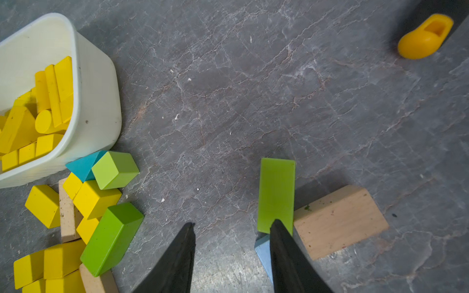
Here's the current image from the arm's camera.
> Relative to the tan block at pixel (337, 220), does the gripper go away from or toward it when sliding slightly left in the camera's view?
away from
> If someone blew on the tan block at pixel (337, 220) from the side facing away from the middle of the photo, which way would it drift in the image, right or left?
left
